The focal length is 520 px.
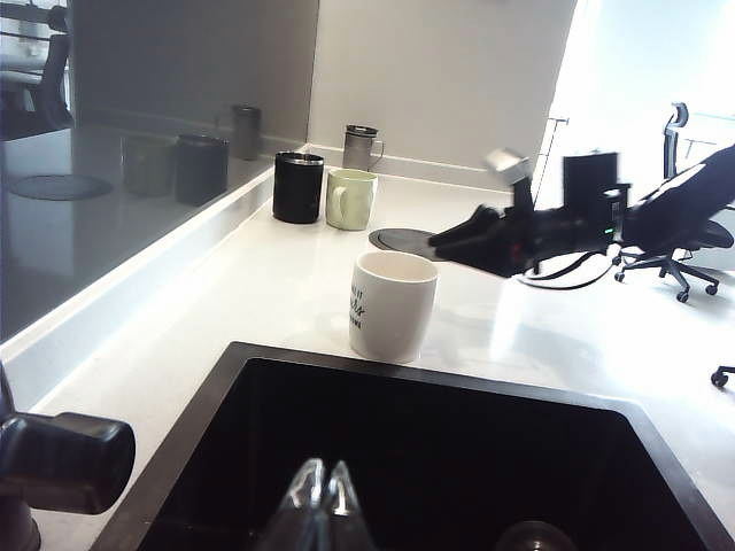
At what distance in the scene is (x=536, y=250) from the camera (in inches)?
22.68

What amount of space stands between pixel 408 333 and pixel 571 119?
3564 mm

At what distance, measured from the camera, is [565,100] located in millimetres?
3601

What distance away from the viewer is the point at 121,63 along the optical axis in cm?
47.0

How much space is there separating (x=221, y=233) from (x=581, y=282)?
0.564m

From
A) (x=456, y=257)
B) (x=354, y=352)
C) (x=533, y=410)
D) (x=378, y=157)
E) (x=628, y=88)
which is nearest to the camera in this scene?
(x=533, y=410)

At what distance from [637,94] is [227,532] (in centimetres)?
384.9

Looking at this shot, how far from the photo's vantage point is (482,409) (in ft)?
1.576

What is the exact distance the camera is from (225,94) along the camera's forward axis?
74.3 cm

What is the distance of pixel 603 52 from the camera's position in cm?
347.1

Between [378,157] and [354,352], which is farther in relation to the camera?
[378,157]

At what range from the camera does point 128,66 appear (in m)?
0.481

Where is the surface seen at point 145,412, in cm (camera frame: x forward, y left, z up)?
(41.0, 18.2, -10.6)

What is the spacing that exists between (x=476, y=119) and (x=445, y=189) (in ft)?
0.655

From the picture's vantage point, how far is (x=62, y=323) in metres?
0.417

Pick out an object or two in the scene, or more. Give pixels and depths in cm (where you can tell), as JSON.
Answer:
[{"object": "office chair", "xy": [678, 246]}, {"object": "dark round disc", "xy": [402, 240], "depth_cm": 88.7}, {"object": "steel mug", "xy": [362, 148], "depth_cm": 129.3}, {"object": "black mug", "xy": [296, 187], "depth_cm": 88.1}, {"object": "pale green mug", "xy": [350, 199], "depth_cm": 87.3}]

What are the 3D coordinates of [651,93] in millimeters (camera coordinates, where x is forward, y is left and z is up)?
(3483, -1825, 1221)

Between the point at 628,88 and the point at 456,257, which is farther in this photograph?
the point at 628,88
